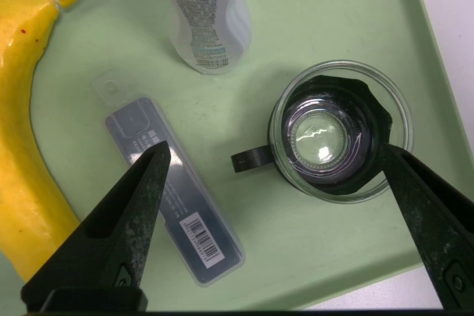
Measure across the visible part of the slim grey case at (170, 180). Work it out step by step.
Physical span ≈ 12.2 cm
Edge pixels: (126, 104), (224, 273)
Span in pixels = sqrt((224 - 126)^2 + (273 - 104)^2) = 195 px
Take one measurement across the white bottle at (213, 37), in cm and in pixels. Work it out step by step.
Physical span ≈ 4.4 cm
Edge pixels: (172, 37), (251, 37)
Span in pixels = 251 - 172 = 79 px
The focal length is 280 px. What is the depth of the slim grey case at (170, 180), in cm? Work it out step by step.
Depth = focal length * physical span / span in pixels = 280 * 12.2 / 195 = 17.5 cm
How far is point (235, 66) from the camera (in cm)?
19.0
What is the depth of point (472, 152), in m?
0.207
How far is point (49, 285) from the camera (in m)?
0.061
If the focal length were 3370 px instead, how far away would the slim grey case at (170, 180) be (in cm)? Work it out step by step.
Depth = focal length * physical span / span in pixels = 3370 * 12.2 / 195 = 210.8 cm
